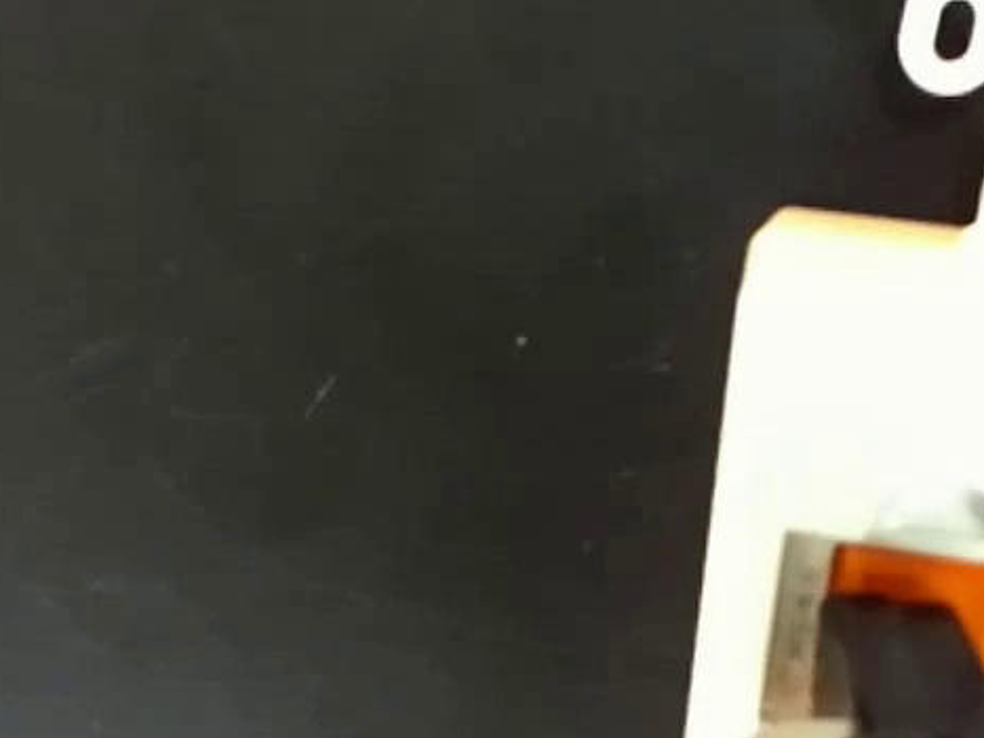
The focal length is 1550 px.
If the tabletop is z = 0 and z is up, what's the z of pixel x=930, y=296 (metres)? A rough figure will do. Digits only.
0.03

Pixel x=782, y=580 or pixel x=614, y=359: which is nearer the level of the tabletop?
pixel x=614, y=359

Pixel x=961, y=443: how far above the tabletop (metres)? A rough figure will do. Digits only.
0.03

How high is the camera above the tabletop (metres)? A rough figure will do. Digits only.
0.19

